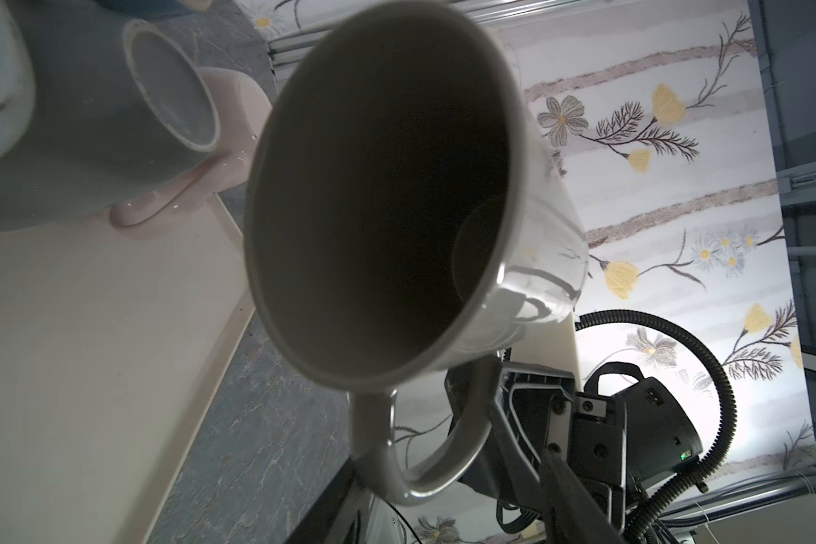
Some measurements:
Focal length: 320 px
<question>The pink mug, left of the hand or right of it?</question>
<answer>Left</answer>
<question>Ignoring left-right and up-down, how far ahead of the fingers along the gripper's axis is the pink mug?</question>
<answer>~13 centimetres</answer>
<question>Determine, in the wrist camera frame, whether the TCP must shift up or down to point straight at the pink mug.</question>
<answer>Up</answer>
